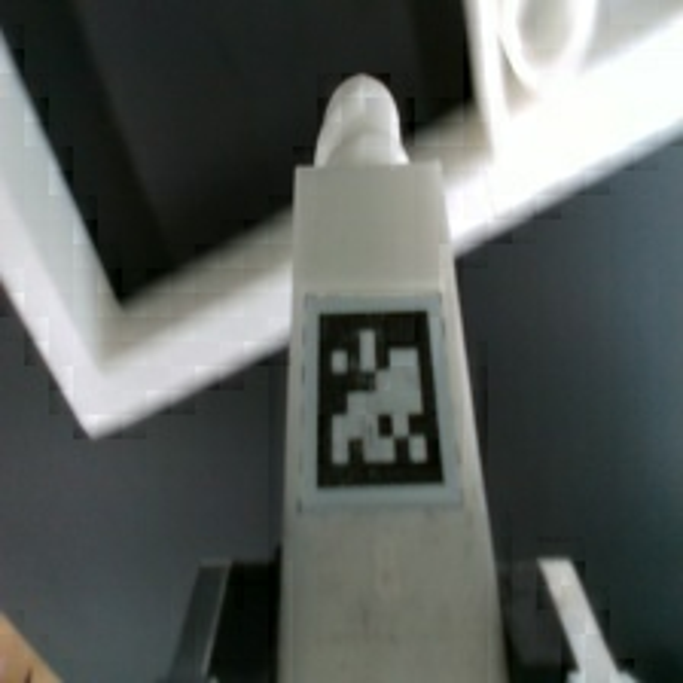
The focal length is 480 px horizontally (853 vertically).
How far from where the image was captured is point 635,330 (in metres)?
0.267

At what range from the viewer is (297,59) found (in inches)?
8.37

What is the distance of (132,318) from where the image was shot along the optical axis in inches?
9.17

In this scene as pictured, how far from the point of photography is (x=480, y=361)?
0.271m

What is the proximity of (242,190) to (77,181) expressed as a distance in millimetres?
77

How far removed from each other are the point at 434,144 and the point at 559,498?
0.172 metres

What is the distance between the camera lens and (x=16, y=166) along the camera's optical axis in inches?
7.74

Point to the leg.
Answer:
(376, 367)

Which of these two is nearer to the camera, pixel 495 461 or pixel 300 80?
pixel 300 80

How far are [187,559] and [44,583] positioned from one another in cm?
9.8

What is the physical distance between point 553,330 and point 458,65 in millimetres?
105

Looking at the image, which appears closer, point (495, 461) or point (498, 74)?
point (498, 74)

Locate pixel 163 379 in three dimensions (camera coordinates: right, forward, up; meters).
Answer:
(-0.088, 0.231, -0.012)

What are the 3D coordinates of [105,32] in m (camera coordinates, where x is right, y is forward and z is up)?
(-0.103, 0.207, 0.073)

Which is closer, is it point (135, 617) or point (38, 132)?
point (38, 132)

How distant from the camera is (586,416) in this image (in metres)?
0.288

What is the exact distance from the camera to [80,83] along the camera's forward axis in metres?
0.214

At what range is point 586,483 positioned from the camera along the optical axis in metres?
0.307
